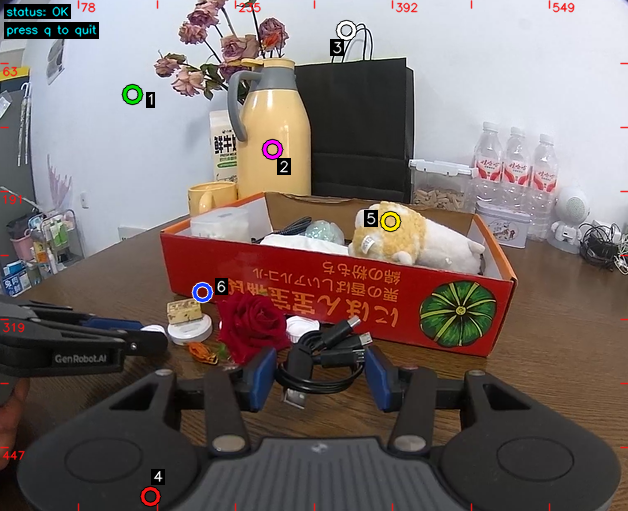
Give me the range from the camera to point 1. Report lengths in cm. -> 93.5
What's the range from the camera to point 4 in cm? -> 3.4
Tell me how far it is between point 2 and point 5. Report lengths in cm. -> 33.2
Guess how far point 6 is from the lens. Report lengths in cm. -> 29.8
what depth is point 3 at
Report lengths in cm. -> 58.7
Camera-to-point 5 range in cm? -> 23.9
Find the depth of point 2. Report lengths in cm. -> 50.3
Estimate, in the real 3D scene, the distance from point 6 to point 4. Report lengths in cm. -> 27.7
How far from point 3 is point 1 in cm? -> 86.7
